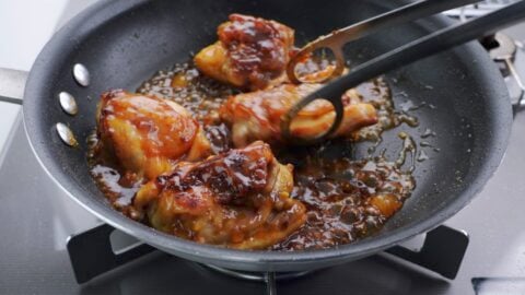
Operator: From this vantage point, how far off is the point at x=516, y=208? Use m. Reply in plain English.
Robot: Maybe 0.613 m.
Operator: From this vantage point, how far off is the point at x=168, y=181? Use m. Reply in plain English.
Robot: Maybe 0.519 m.
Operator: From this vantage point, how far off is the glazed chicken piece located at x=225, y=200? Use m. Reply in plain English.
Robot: Maybe 0.514 m.
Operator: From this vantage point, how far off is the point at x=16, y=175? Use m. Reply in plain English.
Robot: Maybe 0.626 m.
